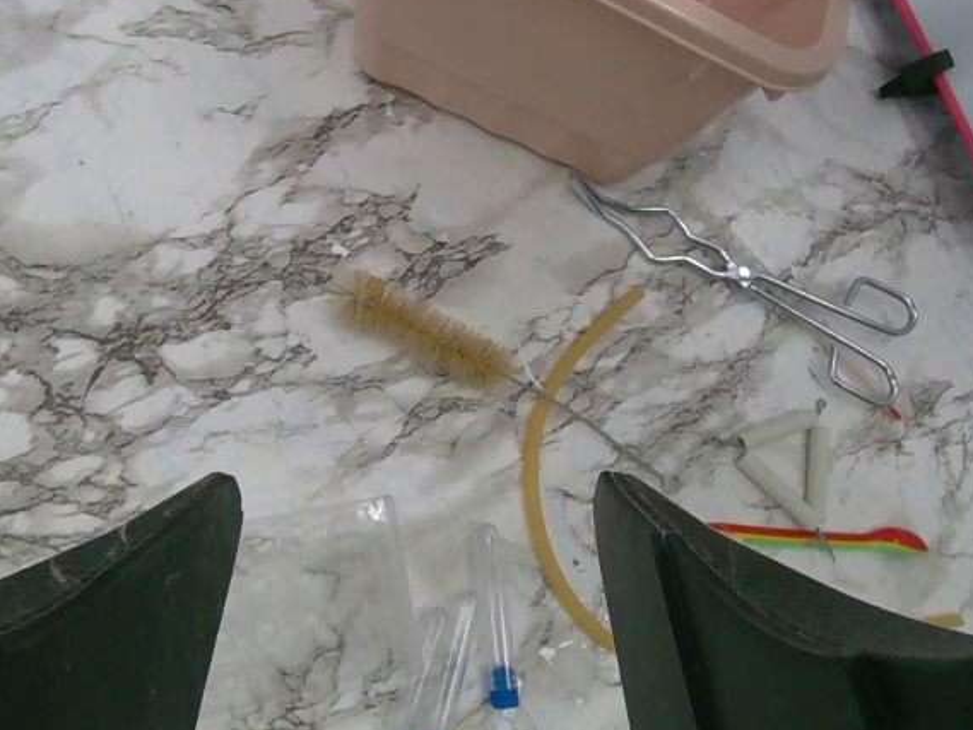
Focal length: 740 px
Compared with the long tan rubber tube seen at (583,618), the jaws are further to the left in the image.
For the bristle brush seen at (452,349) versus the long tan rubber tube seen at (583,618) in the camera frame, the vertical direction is up.
